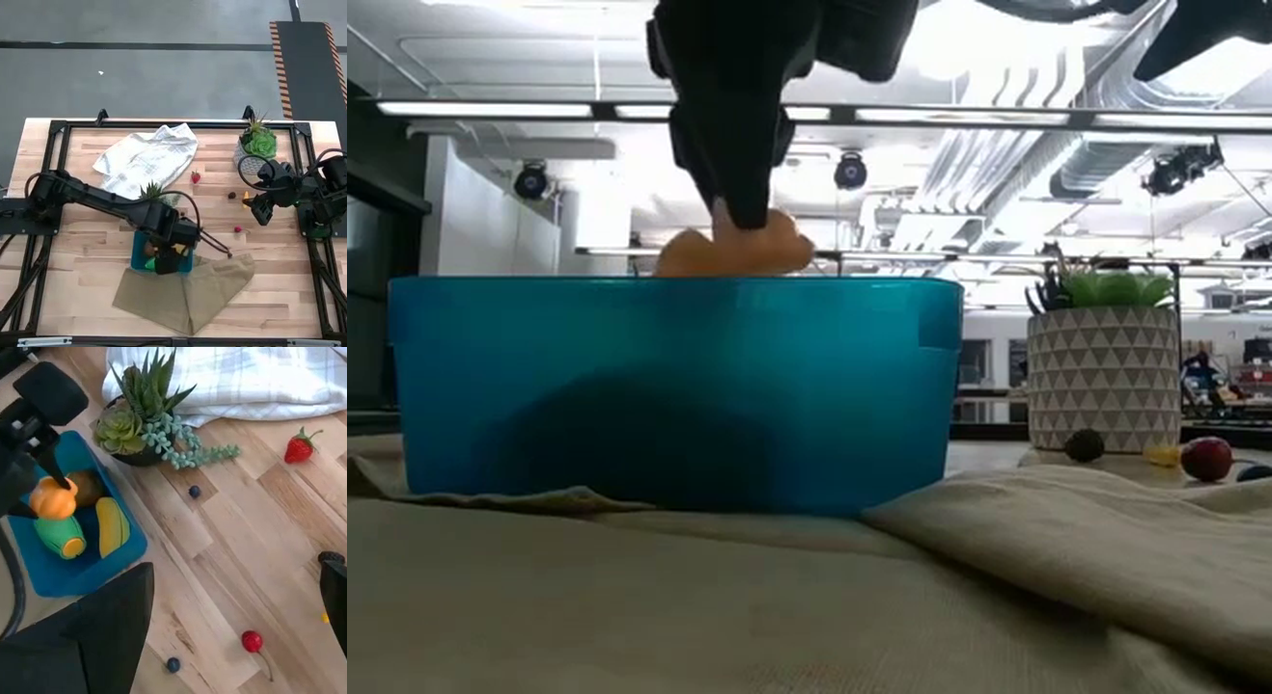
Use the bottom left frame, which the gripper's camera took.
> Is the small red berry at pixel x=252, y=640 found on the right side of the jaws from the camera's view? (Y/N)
Y.
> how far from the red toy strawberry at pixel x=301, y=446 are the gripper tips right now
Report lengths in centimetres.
About 30.0 centimetres straight-line.
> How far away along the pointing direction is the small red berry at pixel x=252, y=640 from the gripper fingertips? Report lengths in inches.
6.6 inches.
